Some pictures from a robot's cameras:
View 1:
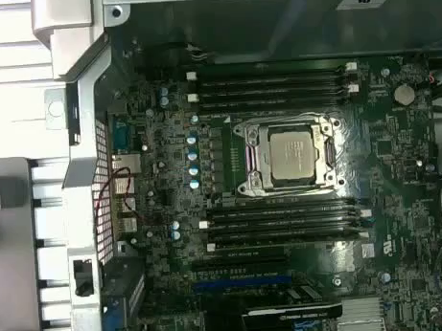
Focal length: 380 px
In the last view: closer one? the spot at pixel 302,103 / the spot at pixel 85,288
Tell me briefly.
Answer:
The spot at pixel 85,288 is nearer the lens.
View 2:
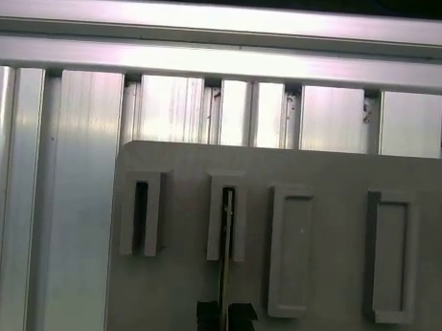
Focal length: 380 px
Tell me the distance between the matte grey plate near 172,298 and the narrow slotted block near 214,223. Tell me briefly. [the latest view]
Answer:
Roughly 0.045 meters in a straight line.
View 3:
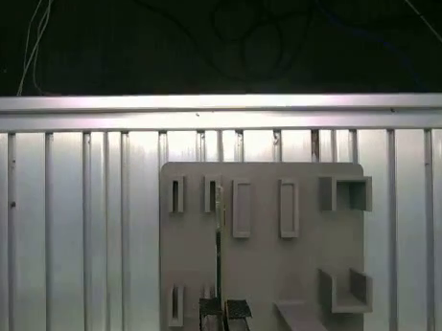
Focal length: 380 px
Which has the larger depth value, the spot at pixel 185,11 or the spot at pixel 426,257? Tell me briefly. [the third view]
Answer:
The spot at pixel 185,11 is the more distant one.
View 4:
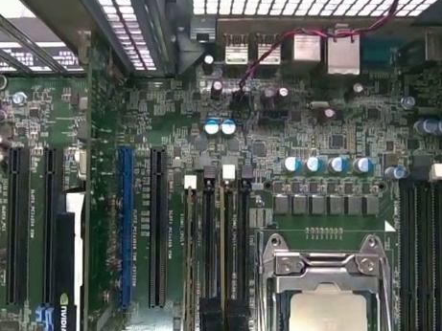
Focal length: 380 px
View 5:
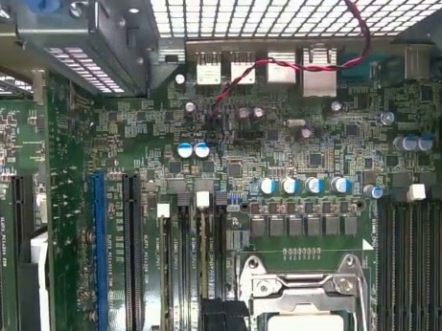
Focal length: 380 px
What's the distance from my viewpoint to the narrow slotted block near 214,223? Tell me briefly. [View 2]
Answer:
Close to 0.163 meters.
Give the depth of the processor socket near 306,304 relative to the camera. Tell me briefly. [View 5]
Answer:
It's 0.216 meters away.
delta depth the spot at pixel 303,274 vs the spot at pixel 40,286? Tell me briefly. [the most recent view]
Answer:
0.075 meters farther.
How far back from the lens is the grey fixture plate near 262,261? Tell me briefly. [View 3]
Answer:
About 0.389 meters.
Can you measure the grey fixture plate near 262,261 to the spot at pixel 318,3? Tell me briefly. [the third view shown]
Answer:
Close to 1.115 meters.
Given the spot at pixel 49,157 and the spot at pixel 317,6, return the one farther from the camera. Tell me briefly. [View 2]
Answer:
The farther one is the spot at pixel 317,6.
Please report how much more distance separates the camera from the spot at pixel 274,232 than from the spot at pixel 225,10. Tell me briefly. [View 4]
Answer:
0.039 meters more distance.
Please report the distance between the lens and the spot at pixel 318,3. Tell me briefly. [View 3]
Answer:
It's roughly 1.265 meters from the lens.
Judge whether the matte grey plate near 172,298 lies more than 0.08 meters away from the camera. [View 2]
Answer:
yes
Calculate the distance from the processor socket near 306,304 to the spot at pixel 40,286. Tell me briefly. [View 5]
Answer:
0.143 meters
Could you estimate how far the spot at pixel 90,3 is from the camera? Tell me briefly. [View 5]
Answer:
It's roughly 0.103 meters from the lens.
